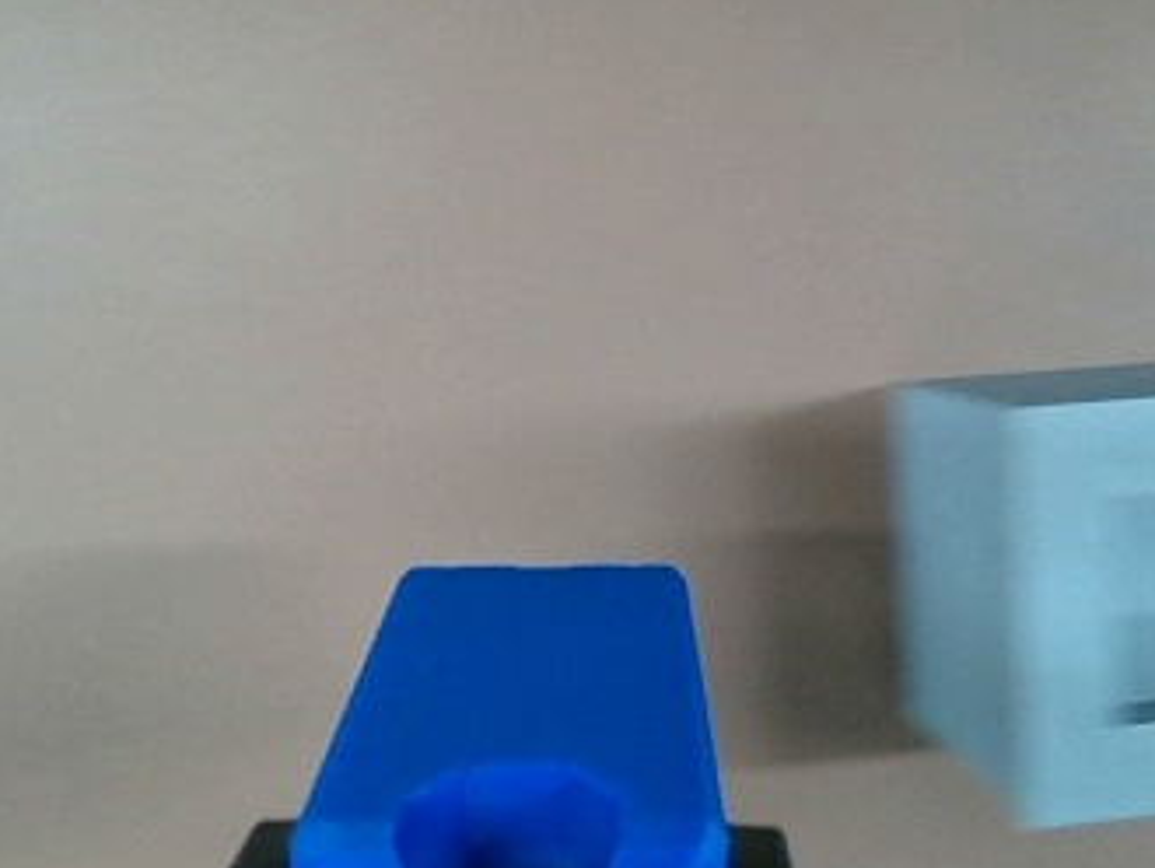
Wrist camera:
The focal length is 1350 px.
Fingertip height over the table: 19.4 cm.
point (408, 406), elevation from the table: 0.0 cm.
